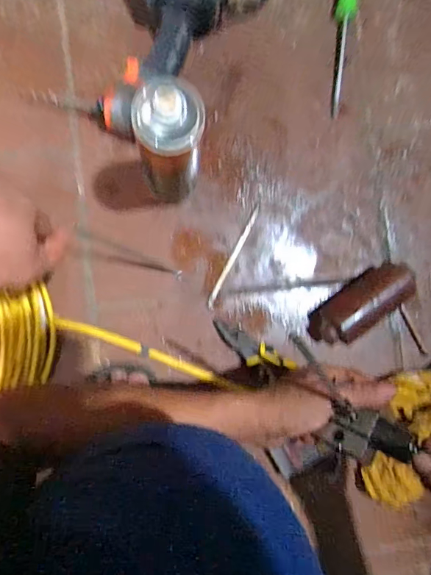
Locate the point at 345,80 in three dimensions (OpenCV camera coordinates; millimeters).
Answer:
(180, -287, 580)

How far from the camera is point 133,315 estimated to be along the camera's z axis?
21.76 inches

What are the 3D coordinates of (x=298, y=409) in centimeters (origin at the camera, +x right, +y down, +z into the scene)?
(7.4, 10.8, 37.1)

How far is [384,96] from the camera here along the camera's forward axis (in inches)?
22.72

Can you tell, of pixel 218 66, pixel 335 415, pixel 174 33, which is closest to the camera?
pixel 335 415

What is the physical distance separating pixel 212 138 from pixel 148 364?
309 mm

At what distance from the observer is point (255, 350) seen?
541 mm

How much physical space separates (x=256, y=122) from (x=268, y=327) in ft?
0.901

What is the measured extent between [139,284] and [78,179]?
0.157m

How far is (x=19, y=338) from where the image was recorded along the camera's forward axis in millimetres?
500

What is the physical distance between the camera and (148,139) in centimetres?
36.4

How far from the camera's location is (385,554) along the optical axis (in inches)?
24.32

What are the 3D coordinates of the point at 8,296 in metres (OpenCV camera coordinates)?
(-0.243, 0.011, 0.490)

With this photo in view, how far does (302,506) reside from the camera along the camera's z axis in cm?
53.7

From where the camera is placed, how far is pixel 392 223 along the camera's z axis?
0.579 metres

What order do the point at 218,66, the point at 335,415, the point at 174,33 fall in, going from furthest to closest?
1. the point at 218,66
2. the point at 174,33
3. the point at 335,415

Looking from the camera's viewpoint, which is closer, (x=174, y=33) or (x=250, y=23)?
(x=174, y=33)

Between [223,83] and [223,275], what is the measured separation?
257 mm

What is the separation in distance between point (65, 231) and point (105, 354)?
0.168 metres

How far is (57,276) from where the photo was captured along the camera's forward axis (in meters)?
0.546

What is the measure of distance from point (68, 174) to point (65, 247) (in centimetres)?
9.4

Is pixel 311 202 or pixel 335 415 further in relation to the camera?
pixel 311 202

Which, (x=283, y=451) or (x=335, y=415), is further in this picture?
(x=283, y=451)
